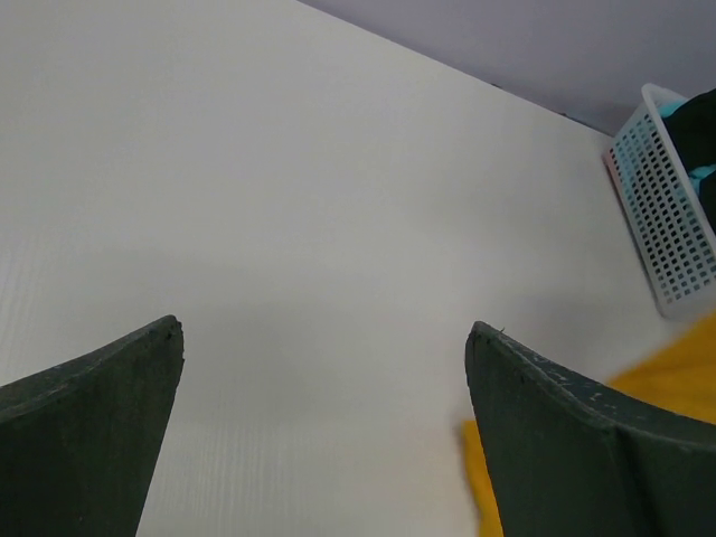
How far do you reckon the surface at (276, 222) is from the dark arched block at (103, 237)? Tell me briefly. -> I can't answer that: there isn't a dark arched block in the photo.
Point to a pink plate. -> This image doesn't seem to have a pink plate in it.
